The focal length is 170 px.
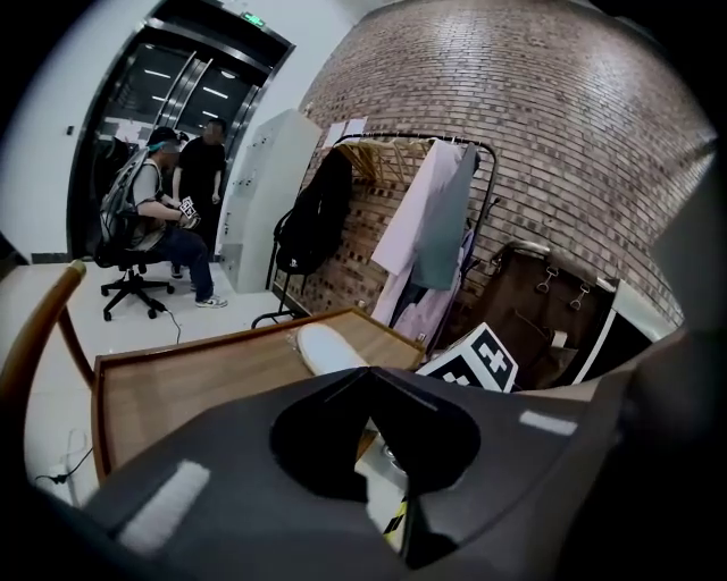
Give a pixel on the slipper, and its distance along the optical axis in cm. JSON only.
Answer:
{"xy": [331, 346], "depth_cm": 33.0}

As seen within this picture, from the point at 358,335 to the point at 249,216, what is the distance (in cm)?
150.4

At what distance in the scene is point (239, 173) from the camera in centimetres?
154.1

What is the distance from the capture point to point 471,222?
0.80m

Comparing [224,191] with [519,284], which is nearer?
[519,284]

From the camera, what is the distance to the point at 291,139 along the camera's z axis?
120.1 cm

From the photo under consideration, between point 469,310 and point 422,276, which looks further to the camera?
point 469,310

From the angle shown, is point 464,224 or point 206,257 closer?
point 464,224

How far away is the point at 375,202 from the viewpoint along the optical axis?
1.11 meters

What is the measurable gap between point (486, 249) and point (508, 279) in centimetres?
49.5

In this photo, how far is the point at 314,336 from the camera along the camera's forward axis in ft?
1.14

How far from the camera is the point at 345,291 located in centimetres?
127.5

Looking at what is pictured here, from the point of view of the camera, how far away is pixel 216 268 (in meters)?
1.77

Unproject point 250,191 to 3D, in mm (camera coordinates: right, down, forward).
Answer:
(-1055, -911, 1317)

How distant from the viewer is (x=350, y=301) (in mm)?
1258

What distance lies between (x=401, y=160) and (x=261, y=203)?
4.054 feet

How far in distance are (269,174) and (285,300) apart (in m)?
1.21

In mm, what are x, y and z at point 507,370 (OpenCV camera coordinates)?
(139, 80, 127)
